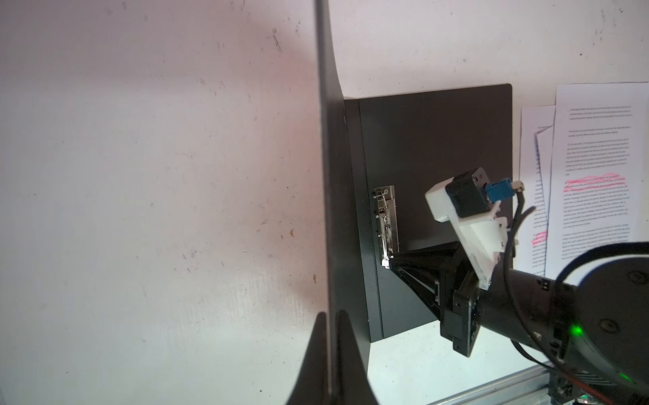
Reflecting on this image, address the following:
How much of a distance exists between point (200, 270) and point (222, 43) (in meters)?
0.227

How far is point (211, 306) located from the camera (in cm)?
25.9

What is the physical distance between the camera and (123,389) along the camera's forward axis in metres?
0.248

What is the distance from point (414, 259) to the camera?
0.850ft

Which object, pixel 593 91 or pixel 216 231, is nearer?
pixel 216 231

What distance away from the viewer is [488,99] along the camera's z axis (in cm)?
31.1

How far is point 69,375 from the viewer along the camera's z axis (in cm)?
23.4

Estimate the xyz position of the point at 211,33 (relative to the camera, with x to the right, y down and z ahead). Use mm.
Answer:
(-114, -156, 226)

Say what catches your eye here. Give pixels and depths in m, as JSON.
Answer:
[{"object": "files", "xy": [593, 158], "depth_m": 0.375}]

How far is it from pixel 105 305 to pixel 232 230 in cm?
14.3

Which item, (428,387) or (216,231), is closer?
(216,231)

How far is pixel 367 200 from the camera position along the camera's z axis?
11.30 inches

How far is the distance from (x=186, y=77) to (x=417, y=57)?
0.264 metres

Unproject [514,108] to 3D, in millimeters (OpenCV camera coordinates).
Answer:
(273, -123, 325)

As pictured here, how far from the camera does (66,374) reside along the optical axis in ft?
0.765

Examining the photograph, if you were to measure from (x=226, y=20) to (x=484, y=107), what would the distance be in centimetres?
33.5

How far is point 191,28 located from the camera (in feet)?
0.726

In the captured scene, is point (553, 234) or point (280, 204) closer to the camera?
point (280, 204)
